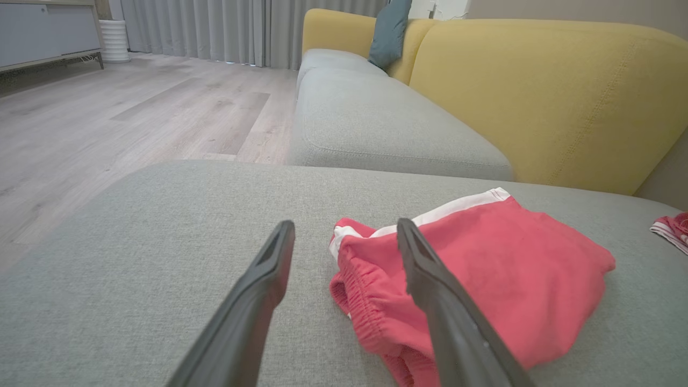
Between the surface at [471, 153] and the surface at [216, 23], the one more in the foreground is the surface at [471, 153].
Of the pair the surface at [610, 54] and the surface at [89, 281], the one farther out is the surface at [610, 54].
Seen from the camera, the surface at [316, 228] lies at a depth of 271 millimetres.
